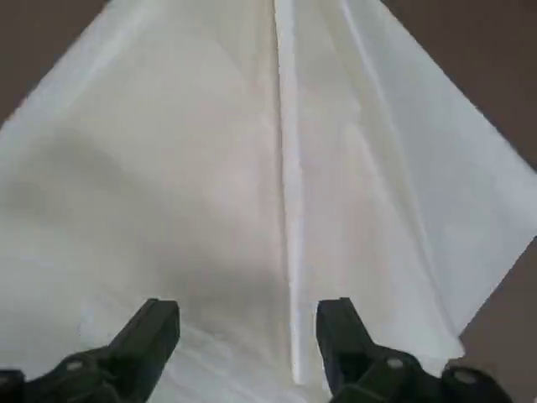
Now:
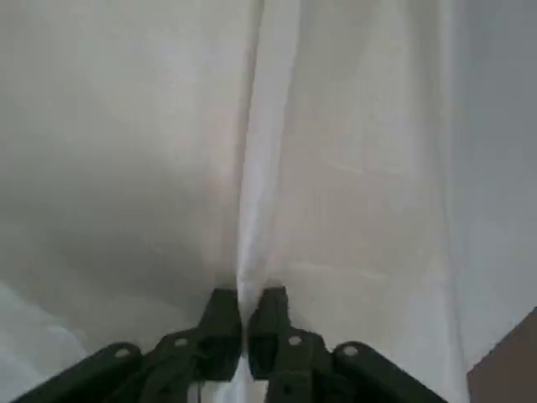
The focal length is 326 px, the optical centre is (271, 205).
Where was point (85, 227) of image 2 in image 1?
[215, 290]
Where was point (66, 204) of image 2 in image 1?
[204, 280]
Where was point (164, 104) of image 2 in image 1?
[241, 219]
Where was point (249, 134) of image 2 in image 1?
[288, 224]
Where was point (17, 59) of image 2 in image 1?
[173, 219]
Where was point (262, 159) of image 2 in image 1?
[298, 235]
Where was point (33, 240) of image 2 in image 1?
[193, 302]
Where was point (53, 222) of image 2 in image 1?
[200, 290]
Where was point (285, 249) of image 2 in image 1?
[321, 280]
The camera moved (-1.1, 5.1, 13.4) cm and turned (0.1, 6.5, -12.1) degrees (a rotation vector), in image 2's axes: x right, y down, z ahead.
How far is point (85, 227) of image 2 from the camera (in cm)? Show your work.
Match in image 1: (215, 290)
Lens distortion: small
Corrected for the turn = (215, 290) rotated by (-0.1, -6.5, 12.1) degrees = (159, 275)
Shift in x = 159 − 85 = 74 px
Pixels from centre = 159 − 271 = -112 px
Depth = (focal length × move right − pixels from centre × move ahead) ÷ shift = (326 × (-1.1) − (-112) × 13.4) ÷ 74 = (-358.6 − (-1500.8)) ÷ 74 = 1142.2 ÷ 74 = 15.4 cm
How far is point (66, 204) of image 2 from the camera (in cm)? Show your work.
Match in image 1: (204, 280)
Lens distortion: small
Corrected for the turn = (204, 280) rotated by (-0.1, -6.5, 12.1) degrees = (150, 263)
Shift in x = 150 − 66 = 84 px
Pixels from centre = 150 − 271 = -121 px
Depth = (focal length × move right − pixels from centre × move ahead) ÷ shift = (326 × (-1.1) − (-121) × 13.4) ÷ 84 = (-358.6 − (-1621.4)) ÷ 84 = 1262.8 ÷ 84 = 15.0 cm
